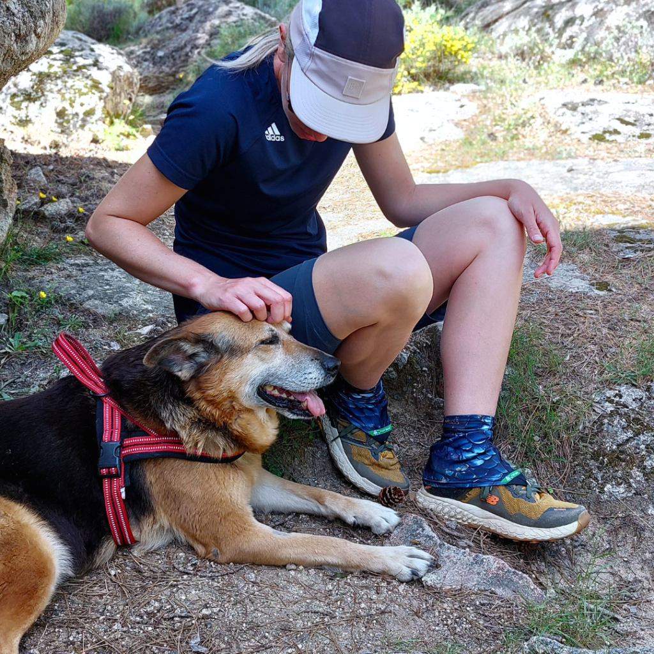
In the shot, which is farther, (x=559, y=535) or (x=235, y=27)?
(x=235, y=27)

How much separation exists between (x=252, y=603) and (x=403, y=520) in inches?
31.9

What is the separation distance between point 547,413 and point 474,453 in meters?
0.80

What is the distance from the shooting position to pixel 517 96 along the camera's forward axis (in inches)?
348

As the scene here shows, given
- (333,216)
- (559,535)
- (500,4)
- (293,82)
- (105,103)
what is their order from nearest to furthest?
1. (293,82)
2. (559,535)
3. (333,216)
4. (105,103)
5. (500,4)

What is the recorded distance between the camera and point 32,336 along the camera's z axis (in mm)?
3594

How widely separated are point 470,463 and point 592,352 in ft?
4.56

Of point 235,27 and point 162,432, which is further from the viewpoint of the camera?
point 235,27

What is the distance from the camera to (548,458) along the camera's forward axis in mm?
3199

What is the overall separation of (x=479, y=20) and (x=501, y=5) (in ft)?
1.77

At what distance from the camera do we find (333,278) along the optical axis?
8.20 feet

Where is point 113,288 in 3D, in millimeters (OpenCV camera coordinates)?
(-1478, -267, 4180)

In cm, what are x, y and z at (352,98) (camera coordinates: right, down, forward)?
(9, -84, 221)

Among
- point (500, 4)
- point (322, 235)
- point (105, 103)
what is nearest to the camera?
point (322, 235)

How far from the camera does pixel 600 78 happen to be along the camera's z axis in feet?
28.8

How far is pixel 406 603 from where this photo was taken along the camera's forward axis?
92.7 inches

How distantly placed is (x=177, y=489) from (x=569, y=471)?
2.01 metres

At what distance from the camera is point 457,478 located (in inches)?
107

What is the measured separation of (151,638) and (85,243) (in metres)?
3.42

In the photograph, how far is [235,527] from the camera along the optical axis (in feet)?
8.02

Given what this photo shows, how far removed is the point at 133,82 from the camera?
8469mm

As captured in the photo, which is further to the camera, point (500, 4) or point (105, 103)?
point (500, 4)

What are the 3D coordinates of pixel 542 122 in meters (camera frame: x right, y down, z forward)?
(2.89, -2.74, 8.11)
